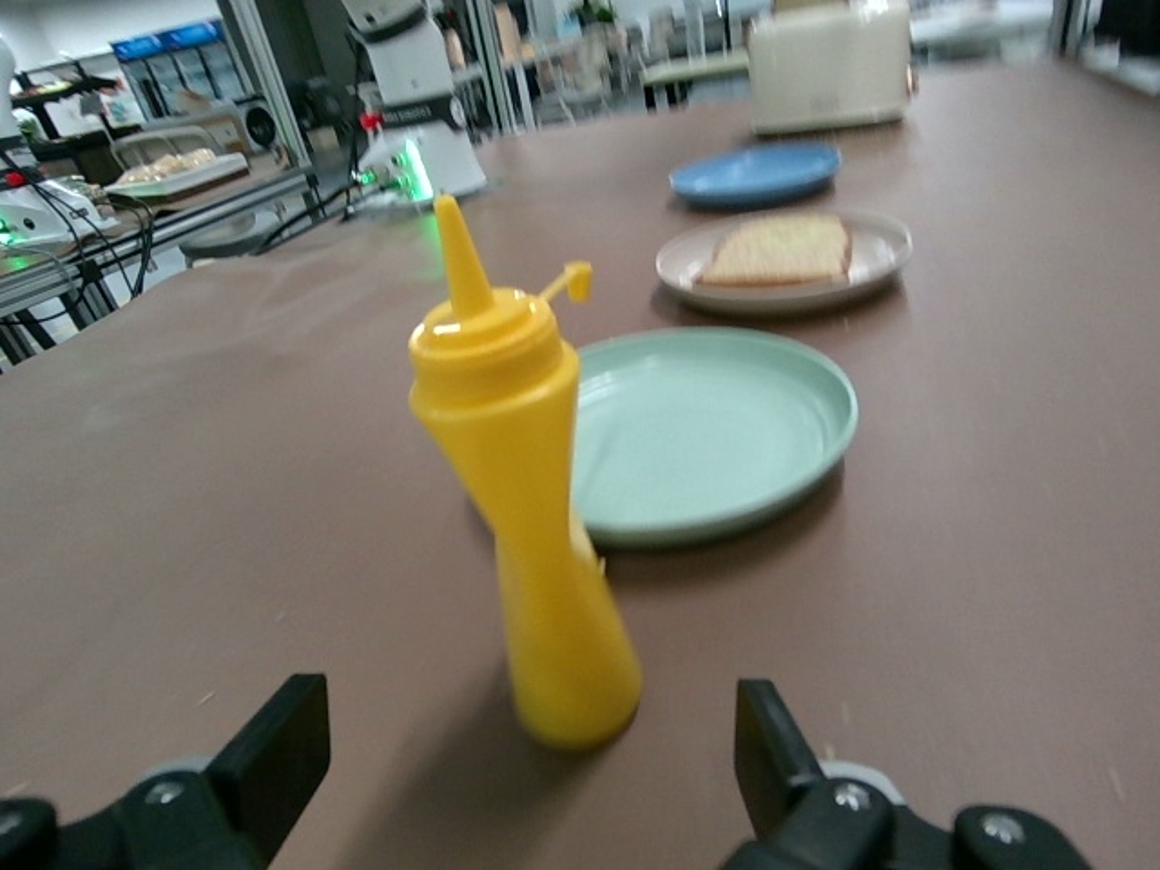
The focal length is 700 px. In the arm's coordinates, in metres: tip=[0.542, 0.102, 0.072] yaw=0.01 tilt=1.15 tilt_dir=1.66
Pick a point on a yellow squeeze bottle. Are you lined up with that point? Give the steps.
Yellow squeeze bottle: pixel (497, 372)
Spot straight below the gripper: (594, 867)
Error right in the picture ≈ 0.001 m
Error up in the picture ≈ 0.040 m
Picture right, in the arm's axes = (cos(yaw), sin(yaw)) = (cos(0.01), sin(0.01)) = (1.000, 0.010)
Picture up, in the arm's axes = (-sin(yaw), cos(yaw)) = (-0.010, 1.000)
Move = error right × picture right + error up × picture up = 0.001 × (1.000, 0.010) + 0.040 × (-0.010, 1.000) = (0.001, 0.040) m
Goal = tip + move = (0.542, 0.102) + (0.001, 0.040) = (0.543, 0.142) m
Length of the move = √(0.001² + 0.040²) = 0.040 m
Lined up (within 0.02 m)? 0.040 ≥ 0.02, so no
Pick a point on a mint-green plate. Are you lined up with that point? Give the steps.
Mint-green plate: pixel (707, 426)
Spot straight below the gripper: (594, 867)
Error right in the picture ≈ 0.069 m
Error up in the picture ≈ 0.226 m
Picture right, in the arm's axes = (cos(yaw), sin(yaw)) = (cos(0.01), sin(0.01)) = (1.000, 0.010)
Picture up, in the arm's axes = (-sin(yaw), cos(yaw)) = (-0.010, 1.000)
Move = error right × picture right + error up × picture up = 0.069 × (1.000, 0.010) + 0.226 × (-0.010, 1.000) = (0.067, 0.227) m
Goal = tip + move = (0.542, 0.102) + (0.067, 0.227) = (0.609, 0.329) m
Length of the move = √(0.067² + 0.227²) = 0.237 m
Lined up (within 0.02 m)? 0.237 ≥ 0.02, so no
